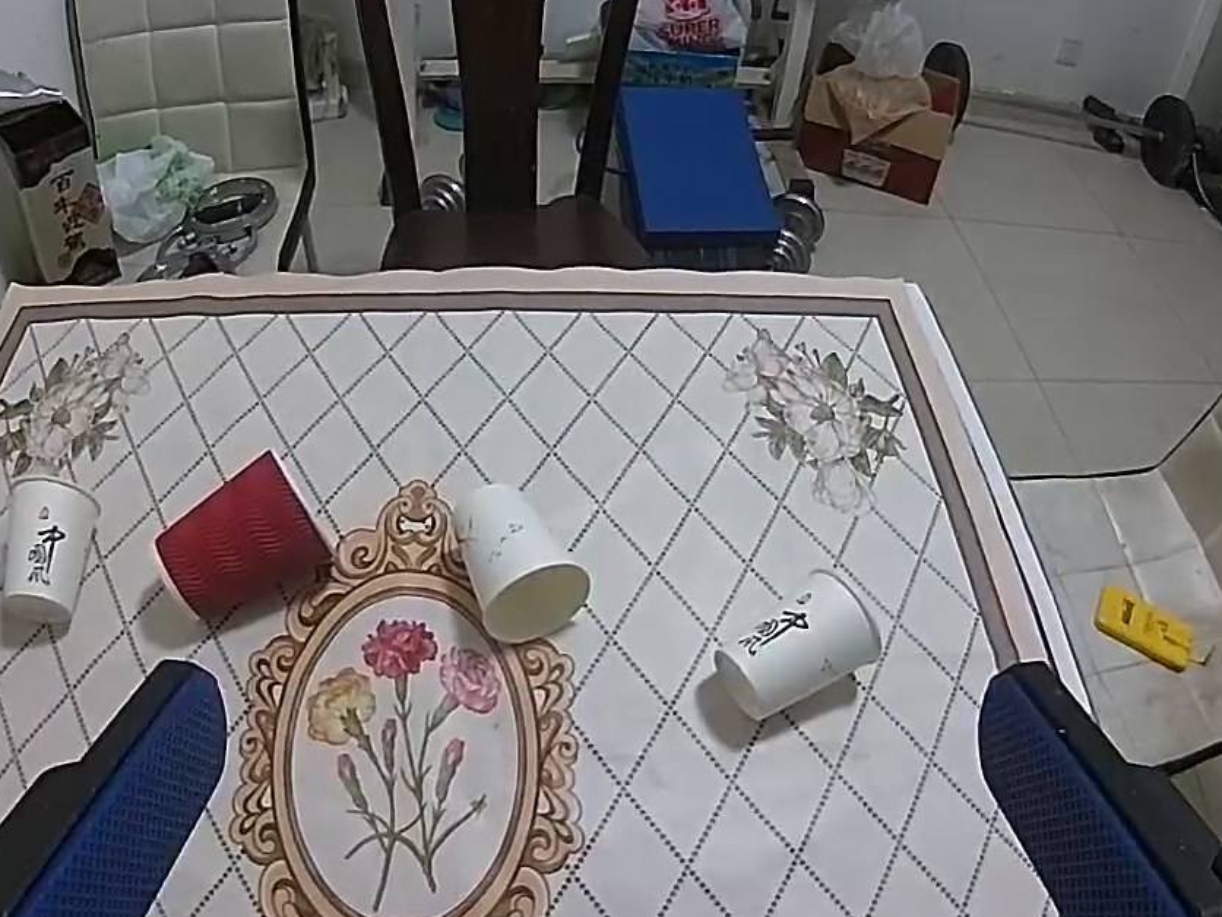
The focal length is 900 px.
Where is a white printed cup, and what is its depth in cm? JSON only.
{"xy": [53, 522], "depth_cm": 53.5}
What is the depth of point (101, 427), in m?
0.66
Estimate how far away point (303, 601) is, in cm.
58.1
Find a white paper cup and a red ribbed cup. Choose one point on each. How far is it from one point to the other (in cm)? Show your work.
White paper cup: pixel (532, 588), depth ≈ 54.3 cm
Red ribbed cup: pixel (247, 541), depth ≈ 53.5 cm
Difference across the image ≈ 18.3 cm
Depth difference = 54.3 − 53.5 = 0.8 cm
Straight-line distance = √(difference across the image² + depth difference²) = √(18.3² + 0.8²) = 18.3 cm
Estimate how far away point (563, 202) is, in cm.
146.4
